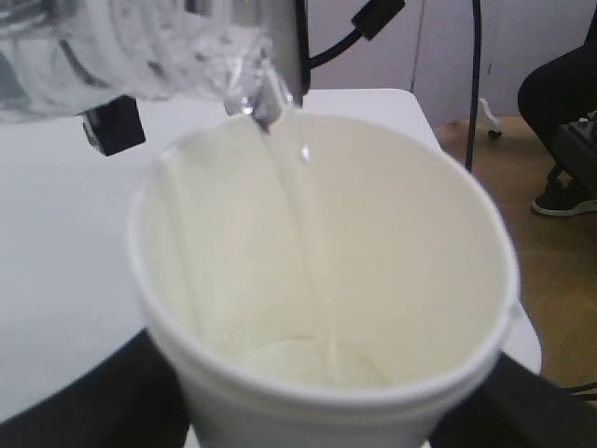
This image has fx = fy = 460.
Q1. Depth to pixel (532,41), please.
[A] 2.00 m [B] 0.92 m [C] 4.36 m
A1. [A] 2.00 m

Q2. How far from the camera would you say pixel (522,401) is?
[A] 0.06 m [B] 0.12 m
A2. [A] 0.06 m

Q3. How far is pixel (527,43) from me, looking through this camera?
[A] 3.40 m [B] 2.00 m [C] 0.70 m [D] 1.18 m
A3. [B] 2.00 m

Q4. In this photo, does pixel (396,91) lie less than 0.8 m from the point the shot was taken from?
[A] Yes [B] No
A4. [A] Yes

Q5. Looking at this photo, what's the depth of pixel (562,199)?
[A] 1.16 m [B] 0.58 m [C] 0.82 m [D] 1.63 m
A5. [D] 1.63 m

